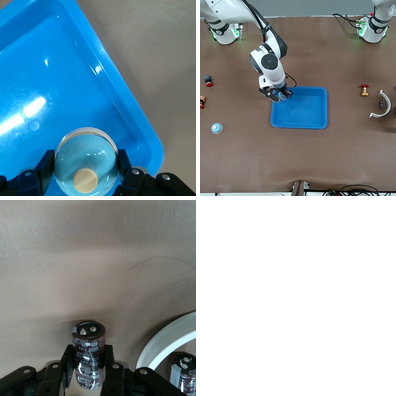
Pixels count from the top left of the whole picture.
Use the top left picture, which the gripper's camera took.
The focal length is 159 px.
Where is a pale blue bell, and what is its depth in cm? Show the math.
Pixel: (85, 159)
Opposite edges: (54, 161), (117, 161)
Span in pixels = 117 − 54 = 63 px
Actual span ≈ 5.3 cm
Distance = focal length × actual span ÷ span in pixels = 159 × 5.3 ÷ 63 = 13.4 cm
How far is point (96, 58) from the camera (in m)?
0.18
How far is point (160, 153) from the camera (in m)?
0.19
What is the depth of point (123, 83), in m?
0.18
